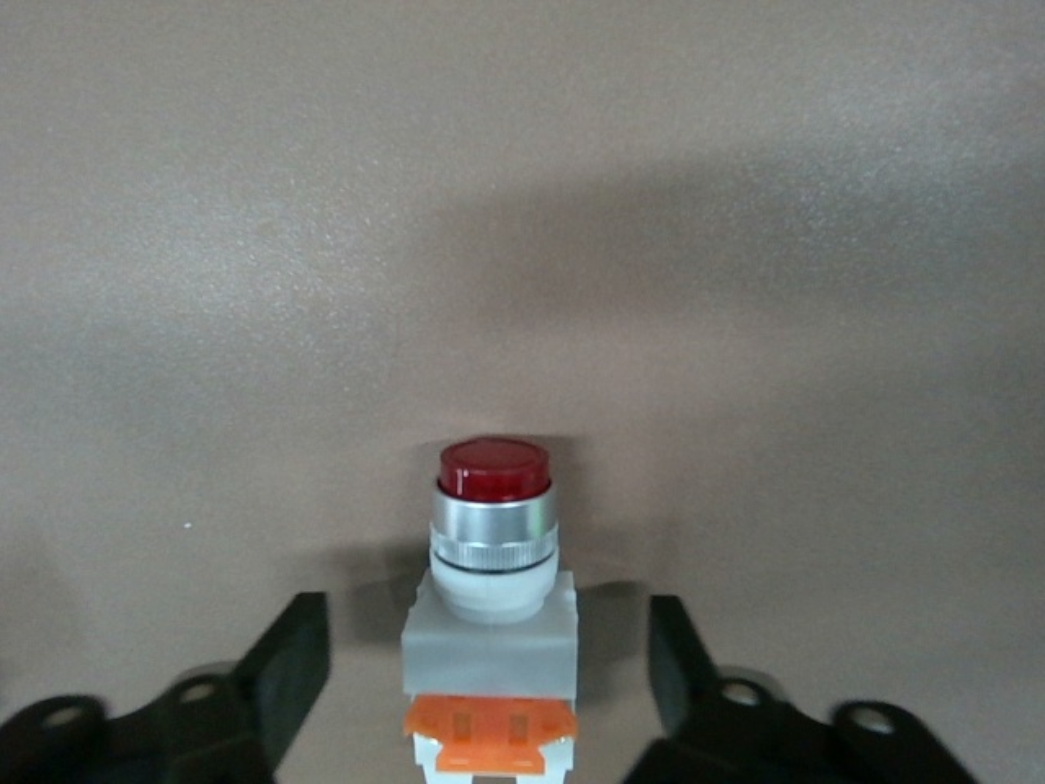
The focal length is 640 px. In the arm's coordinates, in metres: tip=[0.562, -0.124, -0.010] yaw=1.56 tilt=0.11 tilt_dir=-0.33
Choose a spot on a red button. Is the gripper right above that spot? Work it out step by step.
Red button: pixel (492, 469)
Where the gripper would land: (487, 638)
Gap right in the picture ≈ 0.005 m
Gap up in the picture ≈ 0.054 m
Picture right, in the arm's axes = (cos(yaw), sin(yaw)) = (cos(1.56), sin(1.56)) = (0.011, 1.000)
Picture up, in the arm's axes = (-sin(yaw), cos(yaw)) = (-1.000, 0.011)
Move = gap right * picture right + gap up * picture up = 0.005 * (0.011, 1.000) + 0.054 * (-1.000, 0.011) = (-0.054, 0.006) m
Target = tip + move = (0.562, -0.124) + (-0.054, 0.006) = (0.508, -0.118) m
Distance to move = sqrt((-0.054)^2 + 0.006^2) = 0.054 m
Lined up (within 0.02 m)? 0.054 >= 0.02, so no
